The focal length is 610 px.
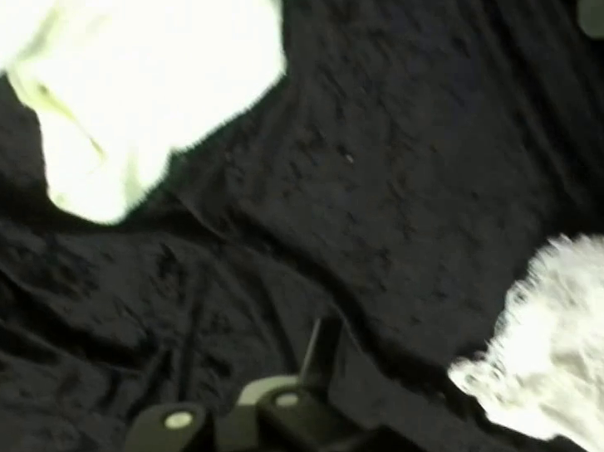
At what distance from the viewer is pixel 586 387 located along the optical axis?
0.921 feet

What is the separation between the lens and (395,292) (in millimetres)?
321

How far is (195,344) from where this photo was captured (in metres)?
0.377

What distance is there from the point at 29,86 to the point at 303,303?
0.538 ft

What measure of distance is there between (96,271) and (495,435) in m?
0.252

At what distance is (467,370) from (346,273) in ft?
0.272

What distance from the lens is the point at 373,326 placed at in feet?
1.095

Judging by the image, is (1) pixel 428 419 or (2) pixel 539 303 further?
(1) pixel 428 419

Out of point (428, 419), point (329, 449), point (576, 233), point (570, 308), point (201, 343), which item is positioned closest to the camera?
point (329, 449)

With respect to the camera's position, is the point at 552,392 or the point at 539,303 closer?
the point at 539,303

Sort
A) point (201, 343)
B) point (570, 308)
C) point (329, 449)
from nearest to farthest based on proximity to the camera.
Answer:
1. point (329, 449)
2. point (570, 308)
3. point (201, 343)

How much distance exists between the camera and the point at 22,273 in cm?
39.8

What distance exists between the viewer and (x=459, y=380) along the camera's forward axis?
0.313m

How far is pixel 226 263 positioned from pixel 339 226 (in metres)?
0.069

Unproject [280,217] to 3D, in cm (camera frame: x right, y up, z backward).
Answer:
(-1.1, 0.4, -32.6)

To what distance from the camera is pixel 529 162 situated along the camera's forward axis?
0.885ft

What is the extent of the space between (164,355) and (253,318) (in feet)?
0.224

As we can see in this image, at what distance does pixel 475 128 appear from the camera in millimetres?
272

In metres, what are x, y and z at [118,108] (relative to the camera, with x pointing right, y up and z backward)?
(-0.081, 0.053, -0.294)

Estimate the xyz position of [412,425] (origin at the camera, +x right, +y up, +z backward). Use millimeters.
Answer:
(65, -118, -347)

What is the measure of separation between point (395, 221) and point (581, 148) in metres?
0.096

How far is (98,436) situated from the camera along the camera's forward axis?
1.440 feet

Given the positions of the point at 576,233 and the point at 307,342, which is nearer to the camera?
the point at 576,233
